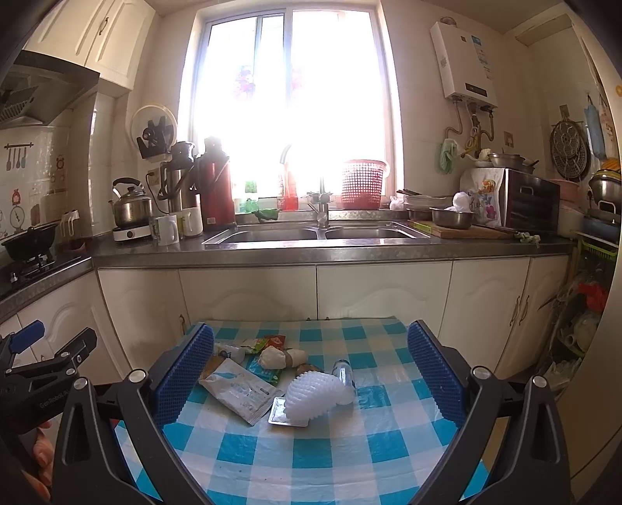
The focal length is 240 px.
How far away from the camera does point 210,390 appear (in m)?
0.355

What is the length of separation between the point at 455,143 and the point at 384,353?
1.003 m

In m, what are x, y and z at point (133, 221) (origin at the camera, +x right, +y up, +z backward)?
(-0.770, 0.155, -0.814)

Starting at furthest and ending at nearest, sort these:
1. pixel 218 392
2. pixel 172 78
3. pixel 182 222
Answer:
1. pixel 172 78
2. pixel 182 222
3. pixel 218 392

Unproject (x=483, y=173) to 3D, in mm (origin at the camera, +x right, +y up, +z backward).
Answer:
(775, 382, -835)

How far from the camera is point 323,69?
102.7cm

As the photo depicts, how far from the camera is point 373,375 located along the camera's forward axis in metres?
0.429

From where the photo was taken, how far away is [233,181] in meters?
1.080

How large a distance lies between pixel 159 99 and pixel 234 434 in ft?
4.918

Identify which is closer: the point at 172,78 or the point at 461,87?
the point at 461,87

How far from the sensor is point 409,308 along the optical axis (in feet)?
2.160

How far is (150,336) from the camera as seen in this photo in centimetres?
69.0

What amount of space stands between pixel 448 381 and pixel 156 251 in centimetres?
73.5

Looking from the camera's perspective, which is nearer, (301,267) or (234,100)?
(301,267)

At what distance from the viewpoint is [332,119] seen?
3.643 ft

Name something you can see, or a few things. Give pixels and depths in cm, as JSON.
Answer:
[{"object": "checked worktop", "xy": [350, 446], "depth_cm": 26.9}]

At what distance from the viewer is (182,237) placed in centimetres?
79.7

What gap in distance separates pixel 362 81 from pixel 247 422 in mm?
1496
